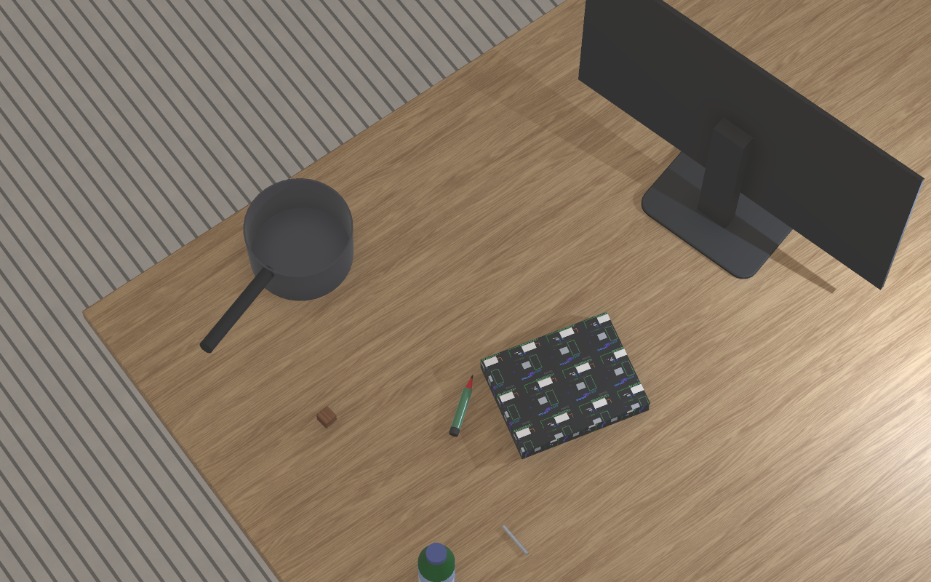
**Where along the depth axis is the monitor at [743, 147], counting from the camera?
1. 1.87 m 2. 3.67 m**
2. 3.67 m

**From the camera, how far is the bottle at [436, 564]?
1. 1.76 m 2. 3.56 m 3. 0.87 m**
2. 3.56 m

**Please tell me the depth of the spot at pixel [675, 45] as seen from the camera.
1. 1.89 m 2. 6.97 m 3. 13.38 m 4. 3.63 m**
4. 3.63 m

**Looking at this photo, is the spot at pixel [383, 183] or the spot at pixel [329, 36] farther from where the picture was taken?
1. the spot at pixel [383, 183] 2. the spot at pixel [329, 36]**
2. the spot at pixel [329, 36]

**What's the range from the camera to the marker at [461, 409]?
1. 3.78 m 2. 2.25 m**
1. 3.78 m

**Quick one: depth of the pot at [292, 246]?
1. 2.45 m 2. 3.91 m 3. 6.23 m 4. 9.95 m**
2. 3.91 m

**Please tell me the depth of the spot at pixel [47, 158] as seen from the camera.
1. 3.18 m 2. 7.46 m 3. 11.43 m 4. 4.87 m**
4. 4.87 m

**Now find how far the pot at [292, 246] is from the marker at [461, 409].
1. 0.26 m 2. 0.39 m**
2. 0.39 m

